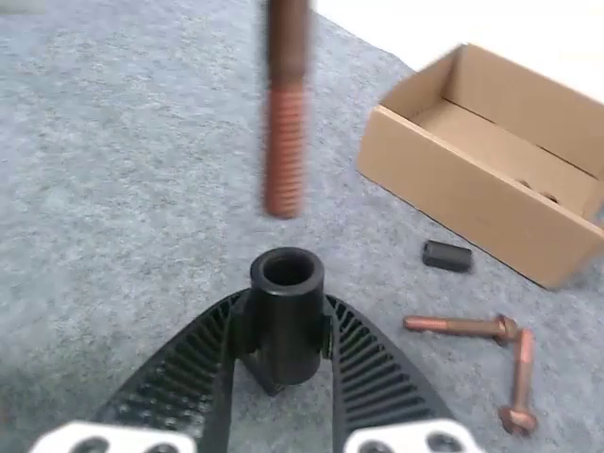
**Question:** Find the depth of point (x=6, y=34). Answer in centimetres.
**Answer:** ~43.2 cm.

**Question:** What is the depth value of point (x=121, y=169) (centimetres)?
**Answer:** ~33.9 cm.

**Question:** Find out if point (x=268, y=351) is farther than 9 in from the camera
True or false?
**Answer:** False.

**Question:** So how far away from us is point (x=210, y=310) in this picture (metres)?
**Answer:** ~0.113 m.

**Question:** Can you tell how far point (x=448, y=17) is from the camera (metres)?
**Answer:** ~0.473 m.

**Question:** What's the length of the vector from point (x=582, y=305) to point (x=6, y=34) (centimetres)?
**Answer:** ~59.1 cm.

